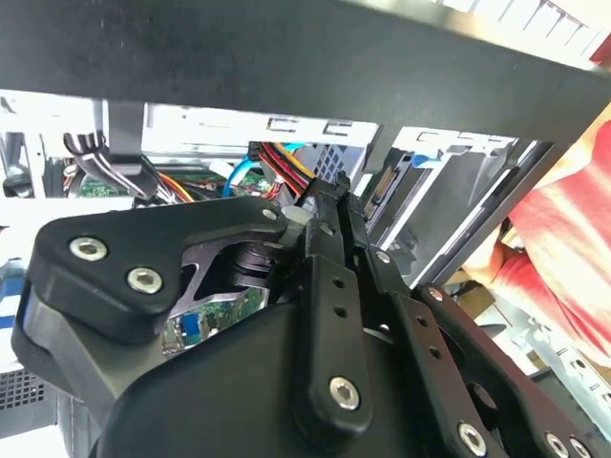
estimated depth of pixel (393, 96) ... 0.131m
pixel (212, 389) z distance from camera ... 0.064m
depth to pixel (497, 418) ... 0.093m
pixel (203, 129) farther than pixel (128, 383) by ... 0.052m
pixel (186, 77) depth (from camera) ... 0.098m
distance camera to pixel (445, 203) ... 0.274m
